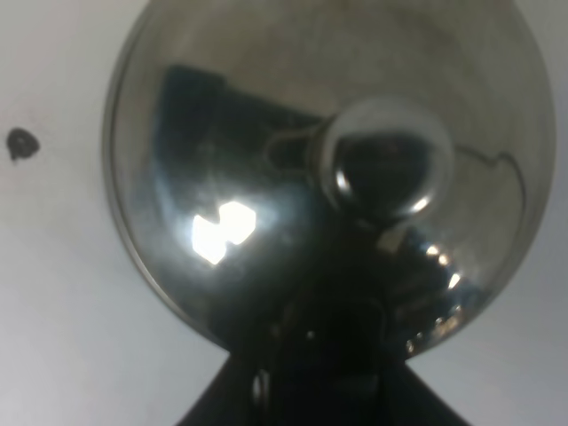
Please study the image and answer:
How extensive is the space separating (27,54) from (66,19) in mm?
16

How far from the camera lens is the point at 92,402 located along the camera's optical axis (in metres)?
0.168

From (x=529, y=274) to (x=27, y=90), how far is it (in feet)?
0.583

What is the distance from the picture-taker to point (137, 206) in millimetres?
167

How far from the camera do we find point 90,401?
0.552 feet

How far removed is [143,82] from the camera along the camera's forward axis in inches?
6.60

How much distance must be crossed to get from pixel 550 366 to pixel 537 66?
0.107 m

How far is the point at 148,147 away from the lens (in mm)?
166

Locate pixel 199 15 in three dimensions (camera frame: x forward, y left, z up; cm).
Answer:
(17.0, 2.6, 6.4)

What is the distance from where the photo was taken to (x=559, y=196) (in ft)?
0.634

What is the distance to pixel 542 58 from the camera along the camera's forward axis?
7.43 inches

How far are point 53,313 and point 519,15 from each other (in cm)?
18.3

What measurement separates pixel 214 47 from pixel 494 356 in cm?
14.3

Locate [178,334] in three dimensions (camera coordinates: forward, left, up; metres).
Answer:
(0.172, 0.033, -0.038)

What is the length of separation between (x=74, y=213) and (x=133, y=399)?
6.1cm

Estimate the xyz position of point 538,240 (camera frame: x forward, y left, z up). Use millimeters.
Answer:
(193, -91, -9)

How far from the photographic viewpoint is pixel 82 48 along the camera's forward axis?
165 millimetres

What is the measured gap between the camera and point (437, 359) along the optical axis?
0.189 meters
